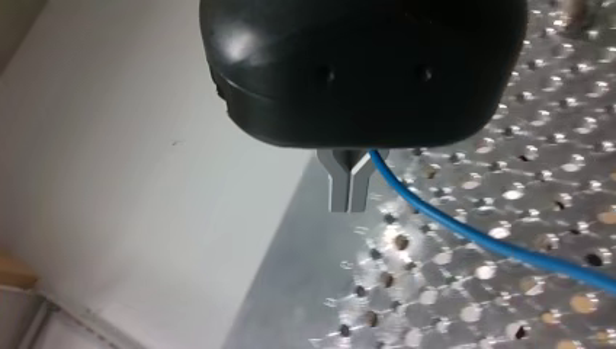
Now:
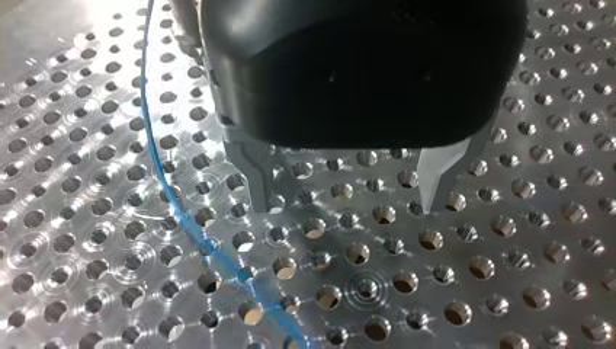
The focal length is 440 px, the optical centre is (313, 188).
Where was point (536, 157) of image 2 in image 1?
out of view
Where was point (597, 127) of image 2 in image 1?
out of view
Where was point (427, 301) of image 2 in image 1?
out of view
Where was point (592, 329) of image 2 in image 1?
out of view
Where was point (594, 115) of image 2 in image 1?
out of view
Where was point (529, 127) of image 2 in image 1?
out of view
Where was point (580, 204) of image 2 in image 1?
out of view
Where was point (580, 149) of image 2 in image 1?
out of view
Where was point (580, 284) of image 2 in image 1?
out of view
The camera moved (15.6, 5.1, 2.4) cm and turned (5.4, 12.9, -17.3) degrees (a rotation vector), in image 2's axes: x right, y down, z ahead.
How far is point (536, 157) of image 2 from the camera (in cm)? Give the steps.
Same point in image 1: out of view, so can't triangulate
Depth: about 18.3 cm
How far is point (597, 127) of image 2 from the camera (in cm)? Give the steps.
Same point in image 1: out of view, so can't triangulate
Depth: about 18.7 cm
